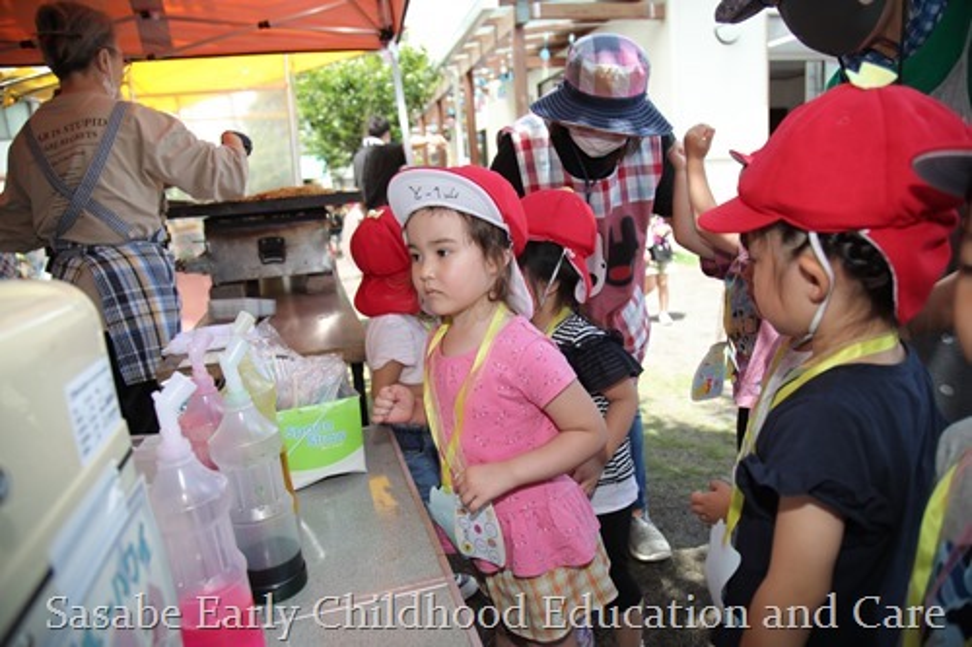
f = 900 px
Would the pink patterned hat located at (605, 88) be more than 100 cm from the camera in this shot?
Yes
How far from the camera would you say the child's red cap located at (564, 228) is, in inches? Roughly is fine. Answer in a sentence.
In this image, the depth of the child's red cap located at (564, 228) is roughly 67 in.
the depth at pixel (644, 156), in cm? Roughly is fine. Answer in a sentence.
The estimated depth of pixel (644, 156) from the camera is 208 cm.
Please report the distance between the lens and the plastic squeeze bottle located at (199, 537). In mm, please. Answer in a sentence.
Along the camera's viewing axis, the plastic squeeze bottle located at (199, 537) is 1035 mm out.
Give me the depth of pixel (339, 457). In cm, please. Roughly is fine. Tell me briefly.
From the lens, pixel (339, 457) is about 145 cm away.
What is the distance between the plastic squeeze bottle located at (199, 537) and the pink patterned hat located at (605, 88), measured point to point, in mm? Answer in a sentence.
Going straight from the plastic squeeze bottle located at (199, 537) to the pink patterned hat located at (605, 88) covers 1337 mm.
